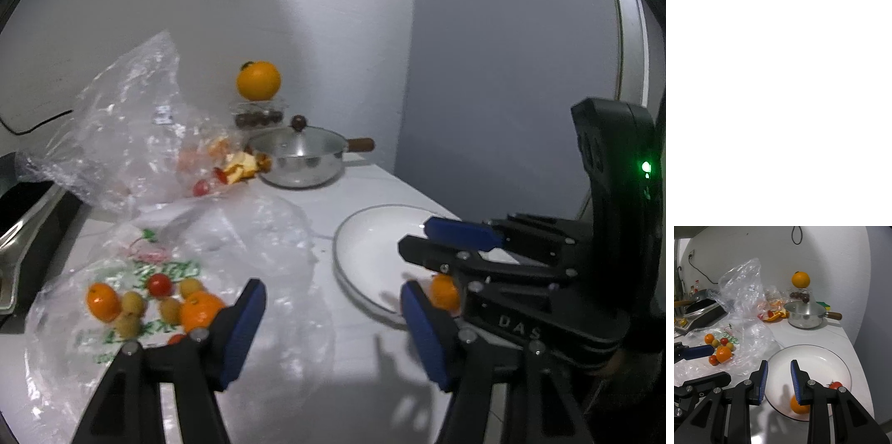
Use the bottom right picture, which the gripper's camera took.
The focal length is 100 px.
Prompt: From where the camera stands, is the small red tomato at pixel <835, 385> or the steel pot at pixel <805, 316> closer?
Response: The small red tomato

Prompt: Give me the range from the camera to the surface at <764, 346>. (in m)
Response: 0.226 meters

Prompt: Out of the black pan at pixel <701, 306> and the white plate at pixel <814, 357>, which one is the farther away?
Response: The black pan

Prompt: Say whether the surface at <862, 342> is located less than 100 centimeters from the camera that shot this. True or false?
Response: True

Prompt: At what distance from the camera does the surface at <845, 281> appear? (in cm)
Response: 50.2 centimeters

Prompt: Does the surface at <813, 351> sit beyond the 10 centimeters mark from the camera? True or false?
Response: True

